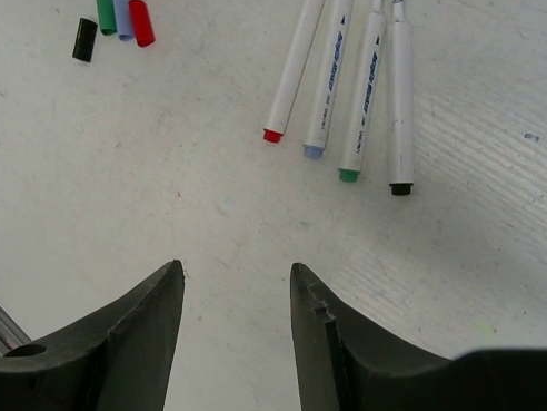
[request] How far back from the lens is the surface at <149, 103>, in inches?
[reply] Approx. 12.5 inches.
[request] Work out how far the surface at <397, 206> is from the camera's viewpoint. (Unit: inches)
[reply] Approx. 10.0 inches.
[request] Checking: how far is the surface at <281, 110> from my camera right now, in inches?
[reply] Approx. 10.5 inches.
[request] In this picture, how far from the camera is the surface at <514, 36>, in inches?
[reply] Approx. 9.0 inches.
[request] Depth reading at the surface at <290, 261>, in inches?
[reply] Approx. 11.0 inches.
